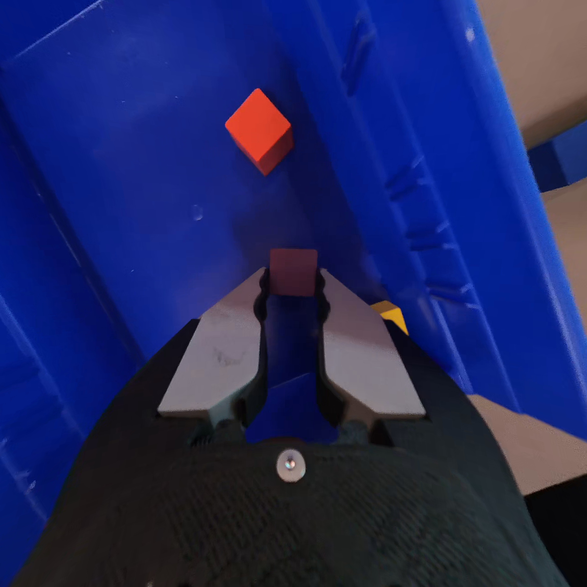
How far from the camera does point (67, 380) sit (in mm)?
138

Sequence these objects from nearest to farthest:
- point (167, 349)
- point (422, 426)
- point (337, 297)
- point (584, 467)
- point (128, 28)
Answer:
point (422, 426)
point (167, 349)
point (337, 297)
point (128, 28)
point (584, 467)

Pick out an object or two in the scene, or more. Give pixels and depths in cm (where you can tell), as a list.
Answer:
- blue bin [143,190]: 16.1 cm
- orange-red cube [259,127]: 12.7 cm
- yellow cube [391,312]
- dark red cube [293,263]: 13.2 cm

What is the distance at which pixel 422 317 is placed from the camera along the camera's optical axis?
5.01 inches

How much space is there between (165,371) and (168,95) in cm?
17.0

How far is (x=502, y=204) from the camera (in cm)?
6.2

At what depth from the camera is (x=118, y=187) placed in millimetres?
162

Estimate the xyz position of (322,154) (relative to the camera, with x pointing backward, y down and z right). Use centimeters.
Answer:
(-15.2, -8.6, 1.8)

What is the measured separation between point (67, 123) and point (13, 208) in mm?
63

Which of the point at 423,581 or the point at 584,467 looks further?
the point at 584,467

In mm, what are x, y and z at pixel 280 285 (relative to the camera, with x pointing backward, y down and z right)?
(-133, -5, -7)

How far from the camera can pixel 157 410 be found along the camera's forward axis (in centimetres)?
6.3

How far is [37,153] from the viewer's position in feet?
0.527

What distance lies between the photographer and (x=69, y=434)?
12.9 centimetres

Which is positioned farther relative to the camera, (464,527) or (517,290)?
(517,290)

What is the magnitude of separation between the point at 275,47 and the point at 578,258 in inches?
8.89

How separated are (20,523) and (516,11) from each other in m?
0.348

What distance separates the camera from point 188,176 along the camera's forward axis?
0.521 ft
